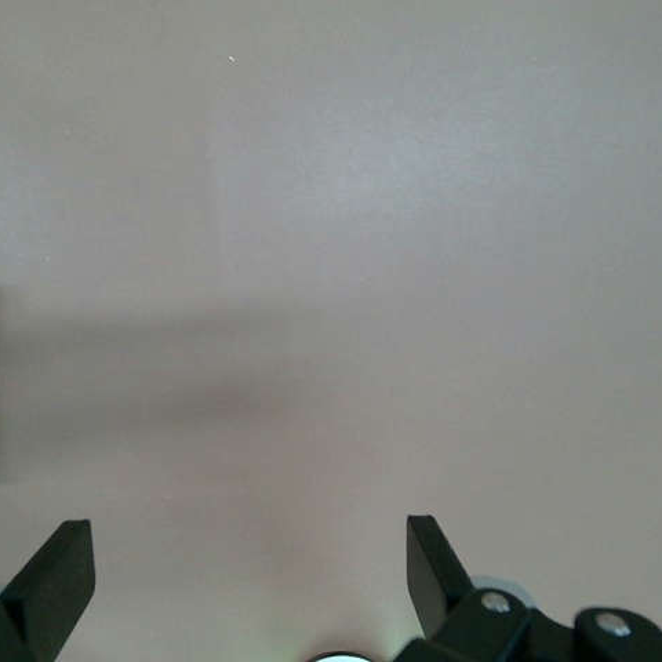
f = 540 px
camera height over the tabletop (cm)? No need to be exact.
roughly 61 centimeters
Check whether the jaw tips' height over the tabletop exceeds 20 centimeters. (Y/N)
Y
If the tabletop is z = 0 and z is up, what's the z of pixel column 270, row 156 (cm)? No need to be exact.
roughly 0 centimeters
